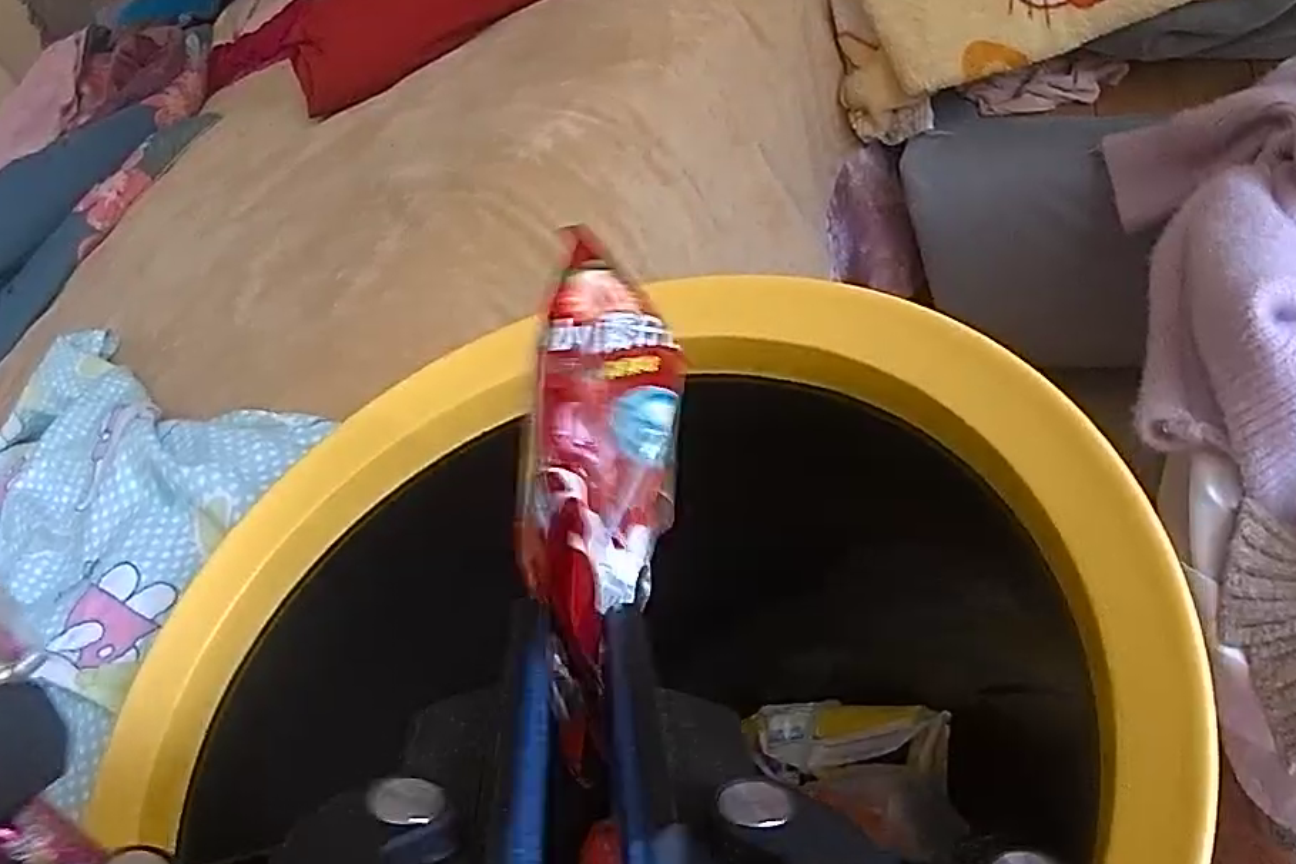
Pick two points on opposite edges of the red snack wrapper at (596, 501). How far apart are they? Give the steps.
True size: about 2.3 cm
Endpoints: (519, 495), (672, 508)
Size in the image = sqrt((672 - 519)^2 + (508 - 495)^2) = 154 px
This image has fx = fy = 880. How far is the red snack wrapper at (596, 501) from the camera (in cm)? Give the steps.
Depth = focal length * true size / size in the image = 880 * 2.3 / 154 = 13.1 cm
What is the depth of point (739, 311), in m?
0.230
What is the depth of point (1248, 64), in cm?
44.9
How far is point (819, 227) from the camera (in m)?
0.632
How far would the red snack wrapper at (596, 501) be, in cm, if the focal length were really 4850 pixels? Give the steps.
Depth = focal length * true size / size in the image = 4850 * 2.3 / 154 = 72.4 cm
